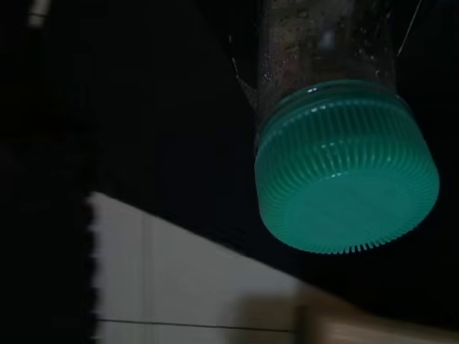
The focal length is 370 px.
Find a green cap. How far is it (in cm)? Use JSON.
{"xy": [346, 174], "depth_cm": 5.9}
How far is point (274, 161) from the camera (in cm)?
6.3
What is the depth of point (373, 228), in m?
0.07
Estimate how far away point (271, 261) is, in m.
0.70
